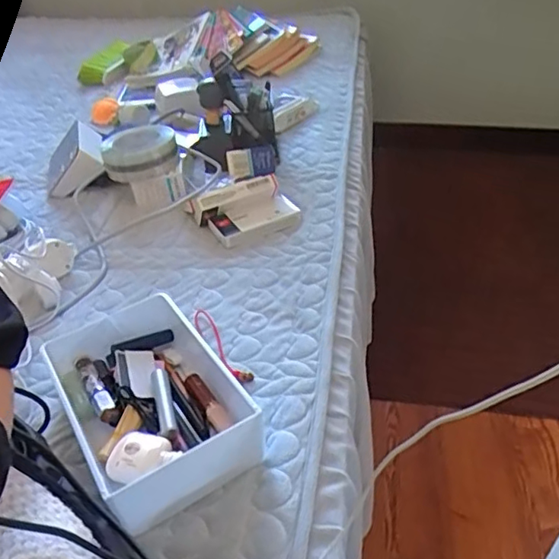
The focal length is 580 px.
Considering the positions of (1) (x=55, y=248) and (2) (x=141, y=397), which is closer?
(2) (x=141, y=397)

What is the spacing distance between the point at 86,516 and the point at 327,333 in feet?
1.152

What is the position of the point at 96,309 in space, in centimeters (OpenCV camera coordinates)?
(-23.7, 3.9, 74.9)

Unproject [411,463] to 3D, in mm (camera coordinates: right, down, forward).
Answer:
(236, 329, 1037)

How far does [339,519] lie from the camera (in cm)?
50.2

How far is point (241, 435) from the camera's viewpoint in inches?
19.71

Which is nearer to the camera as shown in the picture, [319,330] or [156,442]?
[156,442]

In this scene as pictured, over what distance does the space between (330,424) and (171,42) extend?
1206 mm

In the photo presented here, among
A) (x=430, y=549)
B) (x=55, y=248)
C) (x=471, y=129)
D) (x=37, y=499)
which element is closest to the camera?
(x=37, y=499)

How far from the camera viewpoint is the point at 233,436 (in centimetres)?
49.7

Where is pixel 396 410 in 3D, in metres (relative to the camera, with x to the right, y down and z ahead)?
(0.231, 0.258, 1.144)

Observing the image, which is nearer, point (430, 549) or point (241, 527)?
point (241, 527)

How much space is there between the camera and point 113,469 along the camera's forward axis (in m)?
0.513

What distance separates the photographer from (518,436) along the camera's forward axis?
43.02 inches

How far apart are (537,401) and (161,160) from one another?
33.46 inches

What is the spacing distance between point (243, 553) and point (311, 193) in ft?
1.887

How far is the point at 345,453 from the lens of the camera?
1.817 feet

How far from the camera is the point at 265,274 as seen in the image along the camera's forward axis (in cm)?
77.3

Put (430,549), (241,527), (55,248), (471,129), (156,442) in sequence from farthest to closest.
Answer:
(471,129)
(430,549)
(55,248)
(156,442)
(241,527)

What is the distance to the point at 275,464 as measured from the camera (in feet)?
1.736

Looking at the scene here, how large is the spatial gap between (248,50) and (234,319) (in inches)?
37.06

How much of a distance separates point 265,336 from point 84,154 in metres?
0.513

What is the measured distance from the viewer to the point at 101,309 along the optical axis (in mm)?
748
